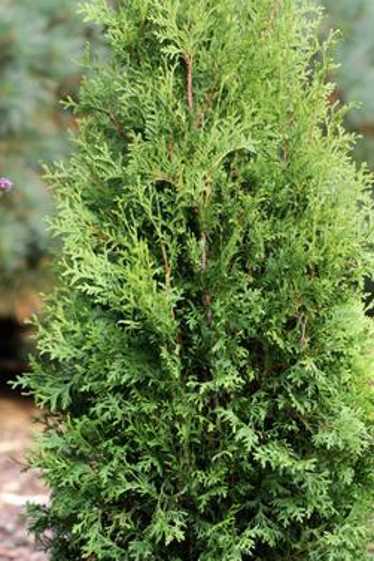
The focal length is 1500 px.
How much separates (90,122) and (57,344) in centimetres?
50

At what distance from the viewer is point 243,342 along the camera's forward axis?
3262mm

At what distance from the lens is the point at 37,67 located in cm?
598

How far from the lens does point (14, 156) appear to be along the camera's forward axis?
6048 mm

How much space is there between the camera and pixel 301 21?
10.8ft

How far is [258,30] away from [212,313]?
24.7 inches

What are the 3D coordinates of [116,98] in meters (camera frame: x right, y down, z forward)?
(-0.15, -0.40, 3.33)

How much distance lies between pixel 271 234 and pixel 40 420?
673 mm

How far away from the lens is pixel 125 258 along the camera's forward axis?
125 inches

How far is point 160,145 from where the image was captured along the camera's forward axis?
3181 mm

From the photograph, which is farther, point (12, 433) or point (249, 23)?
point (12, 433)

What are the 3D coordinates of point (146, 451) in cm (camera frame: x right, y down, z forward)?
(-8, 36, 319)

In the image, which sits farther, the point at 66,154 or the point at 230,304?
the point at 66,154

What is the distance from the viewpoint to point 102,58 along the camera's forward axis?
631 centimetres

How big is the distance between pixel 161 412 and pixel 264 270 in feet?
1.25

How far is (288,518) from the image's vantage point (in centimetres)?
323

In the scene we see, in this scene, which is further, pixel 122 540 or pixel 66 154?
pixel 66 154

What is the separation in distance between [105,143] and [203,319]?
1.46 feet

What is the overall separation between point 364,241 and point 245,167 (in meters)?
0.32

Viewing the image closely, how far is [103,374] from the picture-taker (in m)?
3.22

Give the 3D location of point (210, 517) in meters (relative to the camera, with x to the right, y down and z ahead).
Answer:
(0.05, 0.51, 3.27)
